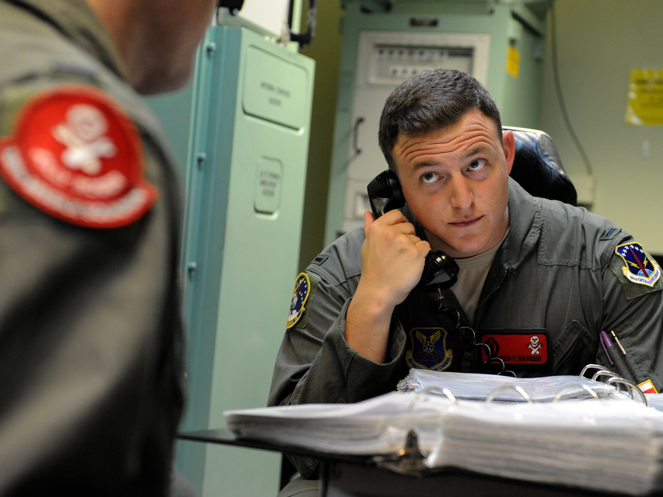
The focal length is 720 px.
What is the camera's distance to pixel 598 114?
329cm

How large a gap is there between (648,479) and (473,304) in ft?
2.71

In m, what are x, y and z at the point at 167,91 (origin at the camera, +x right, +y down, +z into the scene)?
(-0.16, -0.15, 0.70)

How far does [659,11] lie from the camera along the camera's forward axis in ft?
10.4

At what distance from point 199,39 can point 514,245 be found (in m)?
0.91

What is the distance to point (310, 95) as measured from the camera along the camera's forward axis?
2.63 meters

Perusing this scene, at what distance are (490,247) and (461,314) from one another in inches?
7.0

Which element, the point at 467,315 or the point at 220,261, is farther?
the point at 220,261

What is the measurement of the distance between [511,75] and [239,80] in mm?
1251

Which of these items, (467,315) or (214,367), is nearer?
(467,315)

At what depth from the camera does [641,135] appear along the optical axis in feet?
10.6

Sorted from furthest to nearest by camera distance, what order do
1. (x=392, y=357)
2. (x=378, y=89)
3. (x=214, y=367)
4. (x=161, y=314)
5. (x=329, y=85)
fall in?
(x=329, y=85) → (x=378, y=89) → (x=214, y=367) → (x=392, y=357) → (x=161, y=314)

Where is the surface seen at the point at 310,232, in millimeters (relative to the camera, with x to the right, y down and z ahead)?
(-104, -81, 3640)

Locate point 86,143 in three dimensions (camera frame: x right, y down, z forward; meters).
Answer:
(-0.12, -0.05, 0.37)

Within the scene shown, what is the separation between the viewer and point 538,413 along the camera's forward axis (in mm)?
635

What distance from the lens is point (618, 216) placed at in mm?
3244

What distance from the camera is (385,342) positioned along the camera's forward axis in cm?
118

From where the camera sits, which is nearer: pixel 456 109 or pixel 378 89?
pixel 456 109

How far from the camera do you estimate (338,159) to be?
309cm

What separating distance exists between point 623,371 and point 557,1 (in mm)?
2567

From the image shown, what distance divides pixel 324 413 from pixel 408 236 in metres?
0.67

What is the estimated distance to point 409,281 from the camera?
1.22 meters

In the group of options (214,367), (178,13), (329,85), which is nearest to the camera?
(178,13)
